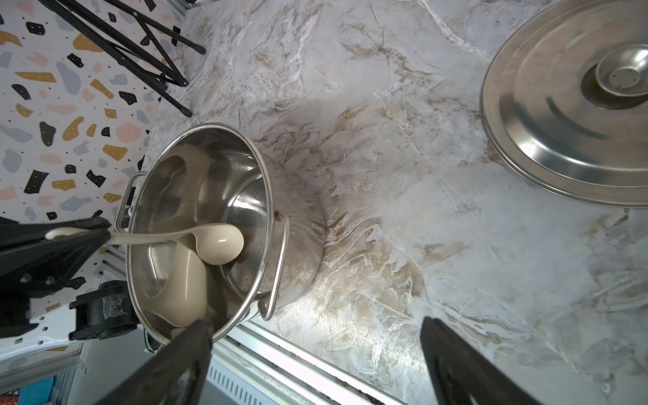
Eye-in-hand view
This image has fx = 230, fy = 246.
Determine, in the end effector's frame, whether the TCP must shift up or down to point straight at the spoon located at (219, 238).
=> The gripper should go down.
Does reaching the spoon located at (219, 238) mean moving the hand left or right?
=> Confirmed: left.
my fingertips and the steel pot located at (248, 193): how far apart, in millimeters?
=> 394 millimeters.
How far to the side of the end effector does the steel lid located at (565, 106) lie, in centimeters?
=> I'd say 29.6 centimeters right.
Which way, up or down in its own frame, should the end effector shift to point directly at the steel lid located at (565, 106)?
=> Move the gripper up.
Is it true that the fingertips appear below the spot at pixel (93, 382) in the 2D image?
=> No.
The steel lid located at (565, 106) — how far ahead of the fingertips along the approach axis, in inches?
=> Close to 9.2 inches.
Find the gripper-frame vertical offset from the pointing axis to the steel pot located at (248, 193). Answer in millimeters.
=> You'd move 102 millimeters down.
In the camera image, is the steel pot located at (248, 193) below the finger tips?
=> No.
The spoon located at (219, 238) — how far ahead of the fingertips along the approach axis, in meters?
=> Around 0.258 meters to go.
